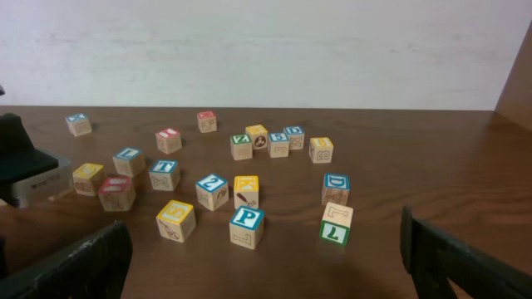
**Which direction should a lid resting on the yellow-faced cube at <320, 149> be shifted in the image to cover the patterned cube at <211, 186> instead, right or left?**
Left.

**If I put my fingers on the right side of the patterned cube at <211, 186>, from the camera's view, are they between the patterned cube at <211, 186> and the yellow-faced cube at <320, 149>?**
Yes.

